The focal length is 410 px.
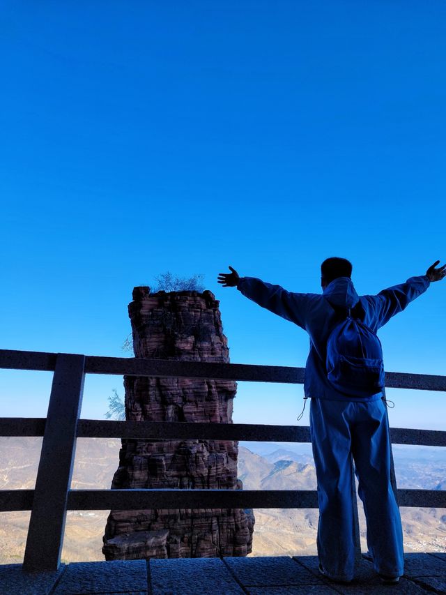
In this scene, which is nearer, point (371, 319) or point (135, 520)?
point (371, 319)

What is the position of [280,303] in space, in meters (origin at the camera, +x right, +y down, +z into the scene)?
(0.40, 0.04, 2.89)

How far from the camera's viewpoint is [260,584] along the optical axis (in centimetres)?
228

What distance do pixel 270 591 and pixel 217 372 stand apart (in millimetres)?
1346

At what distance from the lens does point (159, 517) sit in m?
23.1

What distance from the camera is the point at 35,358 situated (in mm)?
2799

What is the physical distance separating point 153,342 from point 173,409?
179 inches

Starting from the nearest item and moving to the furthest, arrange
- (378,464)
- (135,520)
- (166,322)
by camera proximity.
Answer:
(378,464), (135,520), (166,322)

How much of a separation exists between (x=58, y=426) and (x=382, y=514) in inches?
81.8

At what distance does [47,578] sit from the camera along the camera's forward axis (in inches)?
89.7

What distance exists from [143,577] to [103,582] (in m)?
0.22

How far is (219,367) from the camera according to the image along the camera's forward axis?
3.04 metres

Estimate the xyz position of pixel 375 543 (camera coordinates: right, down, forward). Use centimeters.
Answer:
(90, 145, 243)

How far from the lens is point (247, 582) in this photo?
7.54 ft

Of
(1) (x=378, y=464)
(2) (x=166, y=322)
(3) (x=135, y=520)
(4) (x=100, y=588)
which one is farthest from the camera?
(2) (x=166, y=322)

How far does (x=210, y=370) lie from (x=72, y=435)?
102 centimetres

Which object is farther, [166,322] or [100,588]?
[166,322]

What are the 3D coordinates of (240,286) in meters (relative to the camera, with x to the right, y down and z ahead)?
(0.12, -0.08, 2.99)

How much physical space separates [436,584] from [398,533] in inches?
11.8

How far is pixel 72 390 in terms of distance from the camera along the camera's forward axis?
278 centimetres

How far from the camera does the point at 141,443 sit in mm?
24750

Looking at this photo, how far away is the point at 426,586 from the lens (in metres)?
2.32
